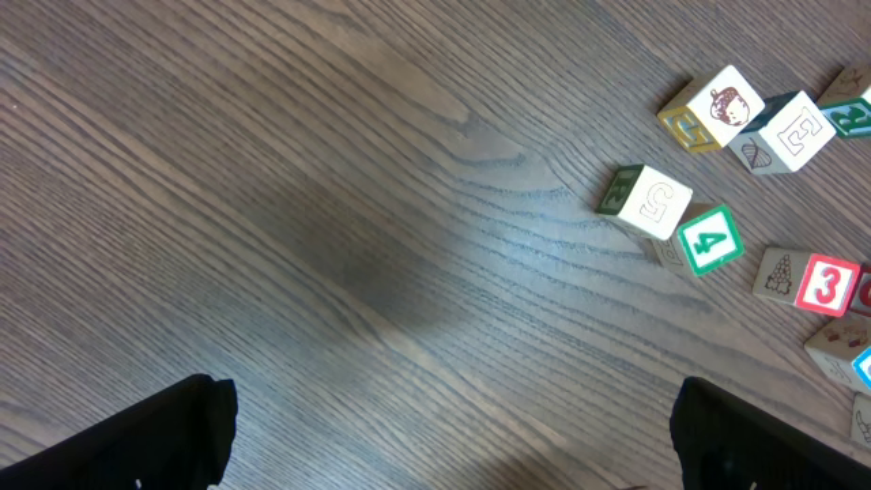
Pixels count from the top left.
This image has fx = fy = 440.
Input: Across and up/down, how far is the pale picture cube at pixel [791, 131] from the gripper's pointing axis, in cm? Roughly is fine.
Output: right: 18 centimetres, then up: 3 centimetres
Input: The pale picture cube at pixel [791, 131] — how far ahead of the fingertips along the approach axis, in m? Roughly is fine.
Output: 0.16 metres
